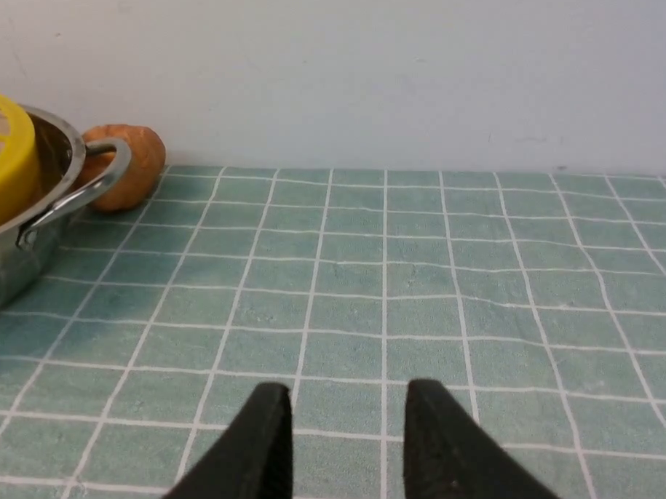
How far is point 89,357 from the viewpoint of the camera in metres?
0.377

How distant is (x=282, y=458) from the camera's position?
0.314ft

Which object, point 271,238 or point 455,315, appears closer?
point 455,315

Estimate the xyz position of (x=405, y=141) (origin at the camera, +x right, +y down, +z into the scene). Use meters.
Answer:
(0.062, -0.093, 0.569)

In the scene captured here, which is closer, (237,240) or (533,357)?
(533,357)

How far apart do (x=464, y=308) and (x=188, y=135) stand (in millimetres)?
300

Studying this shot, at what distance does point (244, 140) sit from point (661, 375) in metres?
0.372

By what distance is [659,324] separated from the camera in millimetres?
401

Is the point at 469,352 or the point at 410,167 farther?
the point at 410,167

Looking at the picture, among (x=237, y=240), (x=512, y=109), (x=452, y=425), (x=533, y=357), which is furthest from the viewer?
(x=512, y=109)

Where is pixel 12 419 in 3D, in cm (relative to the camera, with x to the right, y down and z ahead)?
(-16.5, 8.7, 33.8)

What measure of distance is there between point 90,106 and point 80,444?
33.8cm

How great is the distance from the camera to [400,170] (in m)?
0.577

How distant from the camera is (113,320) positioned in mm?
404

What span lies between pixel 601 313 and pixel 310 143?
0.921ft

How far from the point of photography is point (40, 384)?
0.358 metres

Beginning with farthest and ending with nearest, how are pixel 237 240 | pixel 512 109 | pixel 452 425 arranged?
pixel 512 109 → pixel 237 240 → pixel 452 425

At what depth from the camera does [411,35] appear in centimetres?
51.6

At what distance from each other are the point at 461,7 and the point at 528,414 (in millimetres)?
312

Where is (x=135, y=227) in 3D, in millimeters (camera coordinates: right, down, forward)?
(-149, -17, 497)

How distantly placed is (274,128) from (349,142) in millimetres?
66

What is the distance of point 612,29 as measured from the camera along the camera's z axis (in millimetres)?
505

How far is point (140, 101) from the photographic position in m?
0.563
